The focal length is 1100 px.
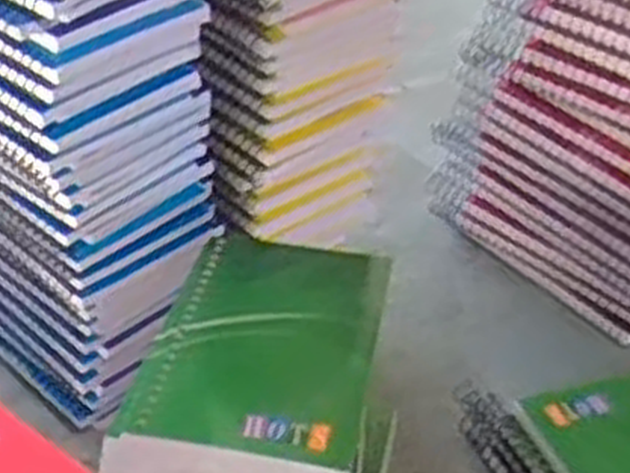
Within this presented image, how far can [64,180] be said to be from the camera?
1.507ft

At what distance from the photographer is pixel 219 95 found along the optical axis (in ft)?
1.80

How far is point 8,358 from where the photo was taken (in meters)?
0.57

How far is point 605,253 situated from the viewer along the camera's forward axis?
615 mm

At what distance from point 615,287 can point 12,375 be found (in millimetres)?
328

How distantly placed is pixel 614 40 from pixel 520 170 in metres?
0.10

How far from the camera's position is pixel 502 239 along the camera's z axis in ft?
2.21

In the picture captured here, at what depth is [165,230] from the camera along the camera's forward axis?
1.759 ft

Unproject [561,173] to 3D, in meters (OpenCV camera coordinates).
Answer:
(0.131, -0.034, 0.617)

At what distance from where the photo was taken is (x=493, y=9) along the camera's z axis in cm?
60.6

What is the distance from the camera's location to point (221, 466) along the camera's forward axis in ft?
1.24

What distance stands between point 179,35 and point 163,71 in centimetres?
1.7

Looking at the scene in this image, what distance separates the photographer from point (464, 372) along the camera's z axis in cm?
60.2

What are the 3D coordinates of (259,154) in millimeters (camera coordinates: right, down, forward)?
(-29, -40, 548)

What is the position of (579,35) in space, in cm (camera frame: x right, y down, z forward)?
(13.0, -10.0, 57.7)
